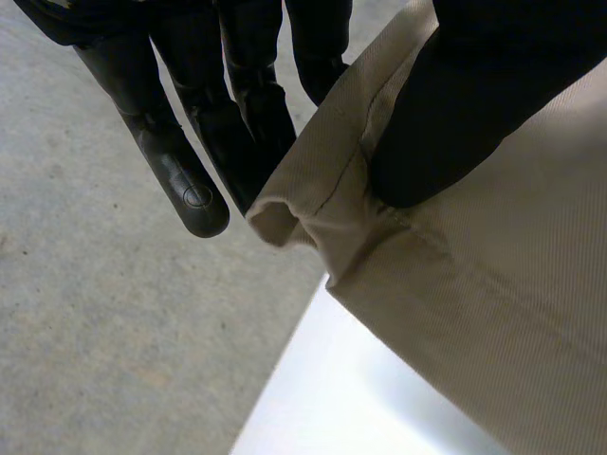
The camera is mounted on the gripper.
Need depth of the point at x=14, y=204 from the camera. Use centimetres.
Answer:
48.1 cm.
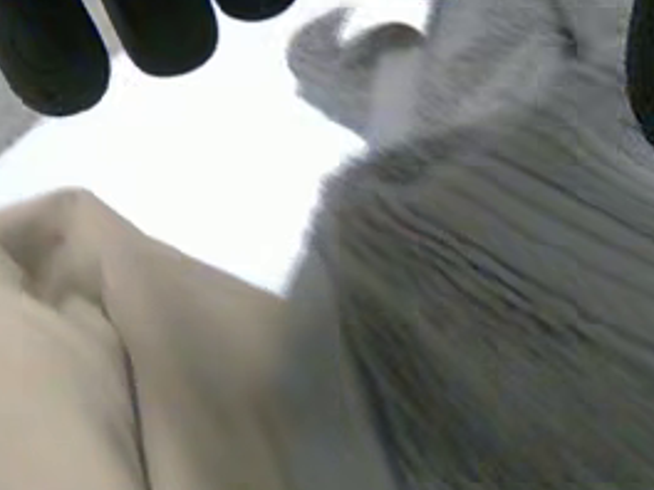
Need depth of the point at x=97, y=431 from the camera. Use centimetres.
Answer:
17.3 cm.
